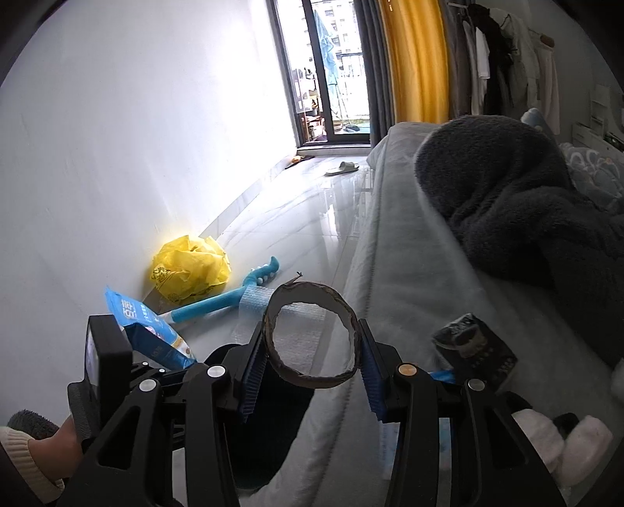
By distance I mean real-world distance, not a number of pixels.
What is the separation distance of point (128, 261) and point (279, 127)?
1595mm

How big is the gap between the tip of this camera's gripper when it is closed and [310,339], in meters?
0.606

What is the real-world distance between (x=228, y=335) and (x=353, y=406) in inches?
27.18

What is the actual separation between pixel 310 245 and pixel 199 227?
1.900 feet

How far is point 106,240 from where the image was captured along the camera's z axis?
638mm

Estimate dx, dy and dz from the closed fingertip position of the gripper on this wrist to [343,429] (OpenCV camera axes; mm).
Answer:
(23, 89, 19)

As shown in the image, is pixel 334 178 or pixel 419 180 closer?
pixel 419 180

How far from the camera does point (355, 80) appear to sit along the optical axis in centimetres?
163.0

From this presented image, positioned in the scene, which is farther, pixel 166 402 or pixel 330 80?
pixel 330 80

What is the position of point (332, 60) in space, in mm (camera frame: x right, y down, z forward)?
(185, -1772, 1540)

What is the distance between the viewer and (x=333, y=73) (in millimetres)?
1635

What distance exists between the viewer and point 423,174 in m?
0.301

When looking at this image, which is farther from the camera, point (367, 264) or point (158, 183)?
point (158, 183)

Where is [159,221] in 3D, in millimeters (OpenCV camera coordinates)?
(-659, -178, 881)

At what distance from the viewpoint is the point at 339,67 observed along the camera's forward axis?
1576 millimetres

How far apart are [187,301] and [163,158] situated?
631 mm

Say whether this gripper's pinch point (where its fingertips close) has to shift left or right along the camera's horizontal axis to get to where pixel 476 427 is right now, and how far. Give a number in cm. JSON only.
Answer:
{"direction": "right", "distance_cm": 4.5}

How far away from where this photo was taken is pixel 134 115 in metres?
0.622

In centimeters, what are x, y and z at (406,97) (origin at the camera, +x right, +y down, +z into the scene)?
(68.7, -118.6, 132.1)

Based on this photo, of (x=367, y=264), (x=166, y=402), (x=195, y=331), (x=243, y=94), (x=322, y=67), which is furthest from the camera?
(x=322, y=67)

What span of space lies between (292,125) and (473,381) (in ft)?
7.716

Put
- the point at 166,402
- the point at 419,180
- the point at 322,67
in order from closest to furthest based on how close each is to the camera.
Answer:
the point at 166,402, the point at 419,180, the point at 322,67

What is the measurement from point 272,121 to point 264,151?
29.9cm

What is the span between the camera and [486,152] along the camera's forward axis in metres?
0.205

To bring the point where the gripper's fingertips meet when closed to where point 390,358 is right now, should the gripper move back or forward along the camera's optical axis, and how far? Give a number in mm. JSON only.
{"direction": "back", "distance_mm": 47}

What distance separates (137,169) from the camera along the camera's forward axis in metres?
0.717

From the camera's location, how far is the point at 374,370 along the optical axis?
7.9cm
